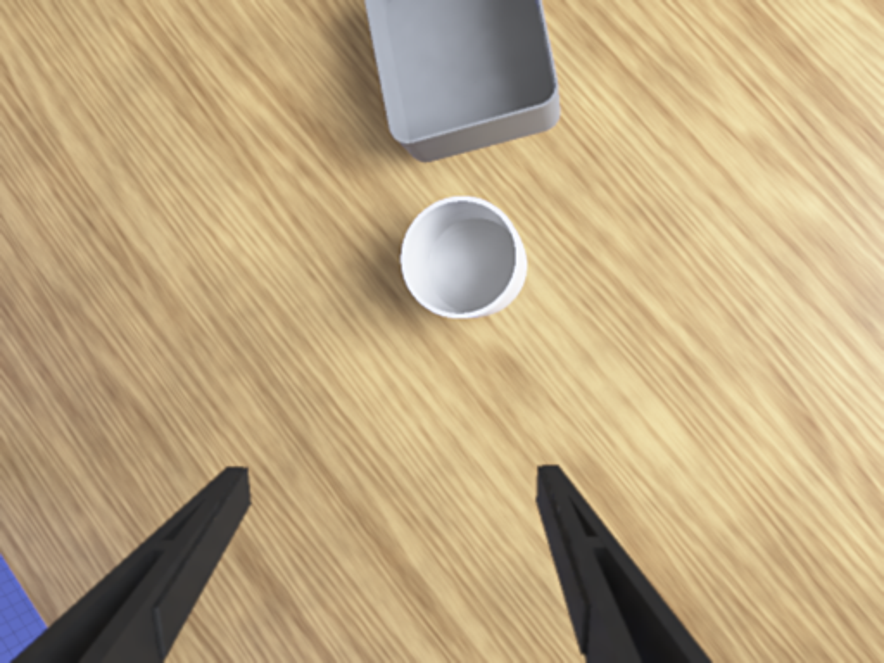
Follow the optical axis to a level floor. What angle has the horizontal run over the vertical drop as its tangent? Roughly 13°.
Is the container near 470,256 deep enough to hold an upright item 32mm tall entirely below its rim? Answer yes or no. Yes.
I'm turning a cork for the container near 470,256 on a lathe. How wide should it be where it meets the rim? Roughly 71mm.
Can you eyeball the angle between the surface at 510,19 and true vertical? Roughly 90°.
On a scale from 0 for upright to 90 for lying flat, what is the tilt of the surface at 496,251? Roughly 90°.
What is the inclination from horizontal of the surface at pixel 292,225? Roughly 0°.
